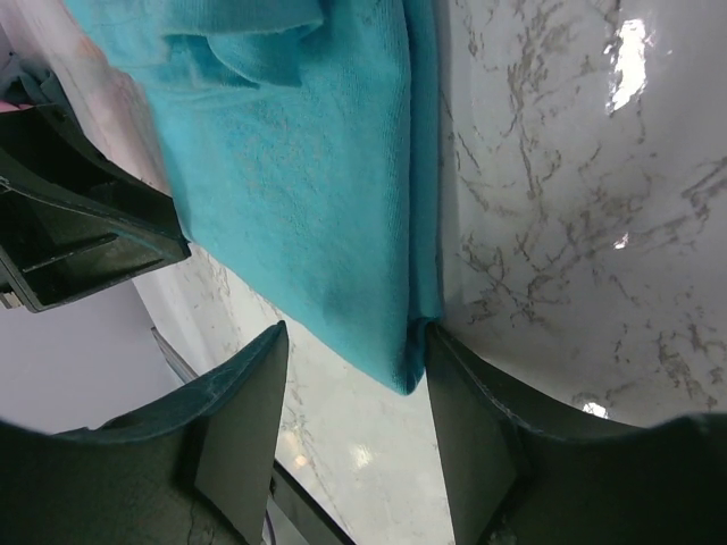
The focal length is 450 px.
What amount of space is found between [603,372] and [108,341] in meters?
0.834

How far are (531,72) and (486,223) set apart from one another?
0.123 ft

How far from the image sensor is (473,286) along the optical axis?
0.127m

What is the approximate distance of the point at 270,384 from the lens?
11.9 cm

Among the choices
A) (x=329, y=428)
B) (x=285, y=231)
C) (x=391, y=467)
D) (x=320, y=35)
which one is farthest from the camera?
(x=329, y=428)

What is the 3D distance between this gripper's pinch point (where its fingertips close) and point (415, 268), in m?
0.035

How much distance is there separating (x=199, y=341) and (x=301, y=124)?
423mm

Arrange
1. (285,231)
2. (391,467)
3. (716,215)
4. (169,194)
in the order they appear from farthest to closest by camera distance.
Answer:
(169,194) → (391,467) → (285,231) → (716,215)

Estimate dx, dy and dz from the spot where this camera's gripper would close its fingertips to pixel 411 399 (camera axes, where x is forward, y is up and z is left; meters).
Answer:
(0.036, -0.031, -0.023)

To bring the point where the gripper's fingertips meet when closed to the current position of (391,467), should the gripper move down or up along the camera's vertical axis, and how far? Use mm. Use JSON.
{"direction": "down", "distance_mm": 83}

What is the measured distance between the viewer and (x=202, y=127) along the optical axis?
177 millimetres

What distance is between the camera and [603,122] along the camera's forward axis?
8.1 centimetres

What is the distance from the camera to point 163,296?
1.792ft

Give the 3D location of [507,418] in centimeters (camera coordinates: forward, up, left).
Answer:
(7.3, -2.4, -2.4)

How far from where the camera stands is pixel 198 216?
22.4 cm

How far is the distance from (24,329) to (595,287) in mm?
821

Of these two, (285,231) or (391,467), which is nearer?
(285,231)

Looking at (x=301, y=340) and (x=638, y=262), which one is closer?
(x=638, y=262)

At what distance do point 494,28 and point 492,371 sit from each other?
7.2 centimetres

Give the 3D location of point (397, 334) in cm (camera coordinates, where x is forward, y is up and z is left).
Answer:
(13.6, -1.9, -1.1)

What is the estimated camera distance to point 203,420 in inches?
2.84

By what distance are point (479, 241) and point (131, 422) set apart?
3.49 inches

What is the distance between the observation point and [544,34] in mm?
82

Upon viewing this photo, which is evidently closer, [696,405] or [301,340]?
[696,405]

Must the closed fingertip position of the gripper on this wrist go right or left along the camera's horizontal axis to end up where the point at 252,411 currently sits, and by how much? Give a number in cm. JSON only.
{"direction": "left", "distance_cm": 2.3}

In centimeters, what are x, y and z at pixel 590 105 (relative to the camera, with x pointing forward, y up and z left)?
(8.1, 3.1, -4.2)

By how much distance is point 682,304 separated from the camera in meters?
0.085
